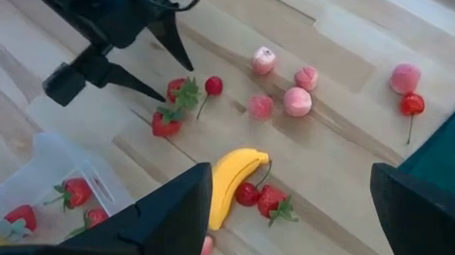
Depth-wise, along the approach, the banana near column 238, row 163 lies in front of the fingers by 20.2 cm.
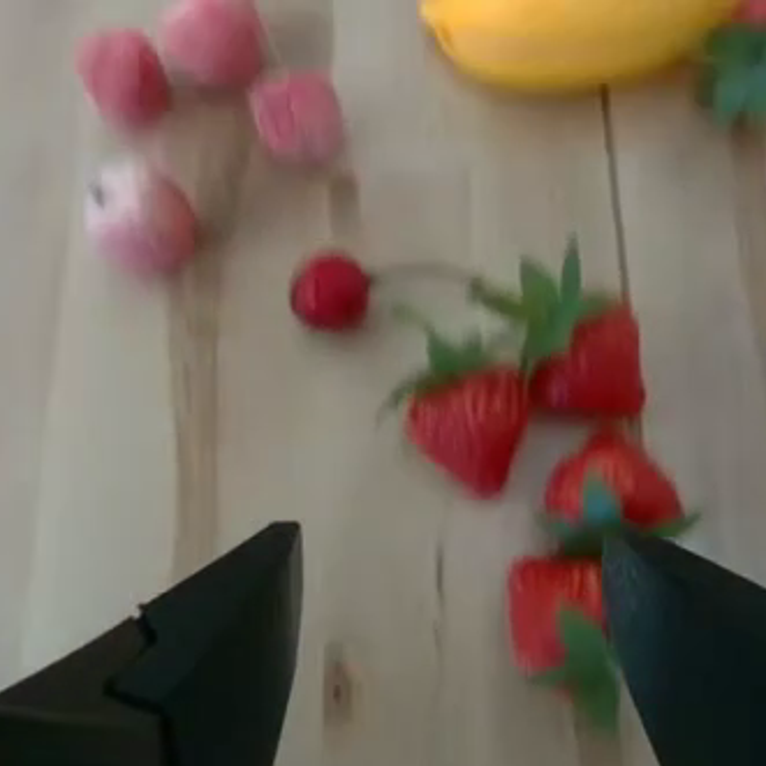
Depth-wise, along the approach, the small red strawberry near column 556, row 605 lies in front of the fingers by 5.1 cm.
